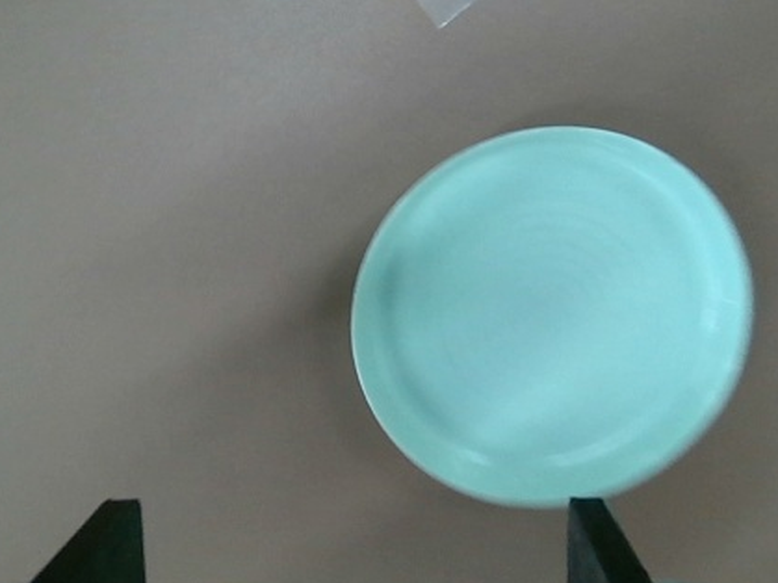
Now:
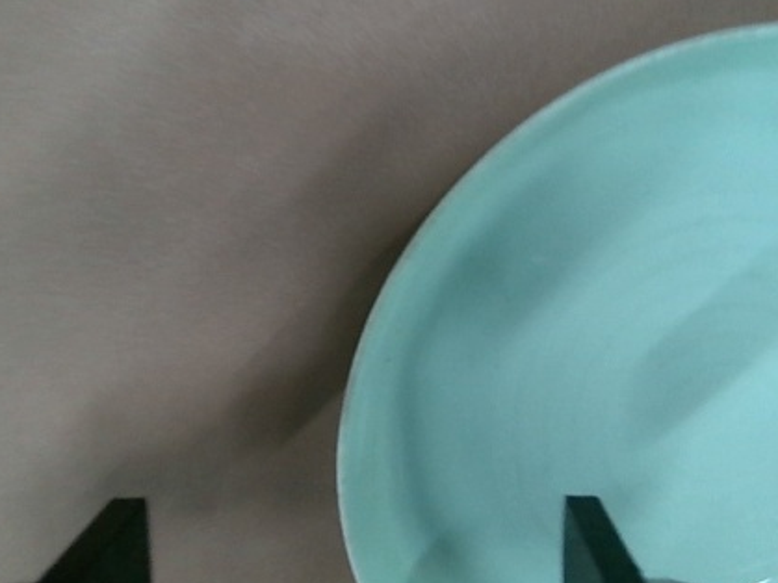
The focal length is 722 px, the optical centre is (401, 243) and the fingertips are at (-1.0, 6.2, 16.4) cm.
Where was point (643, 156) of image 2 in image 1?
[513, 178]
